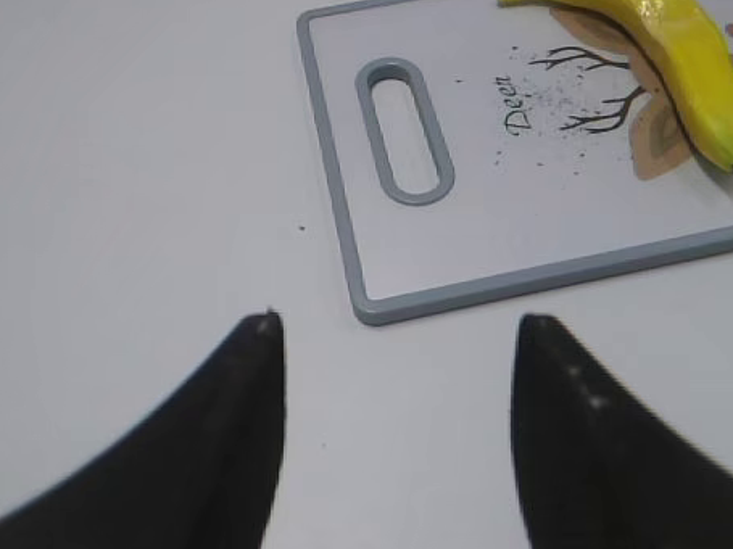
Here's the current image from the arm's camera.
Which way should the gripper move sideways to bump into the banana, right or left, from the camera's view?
right
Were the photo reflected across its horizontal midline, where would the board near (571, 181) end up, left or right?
right
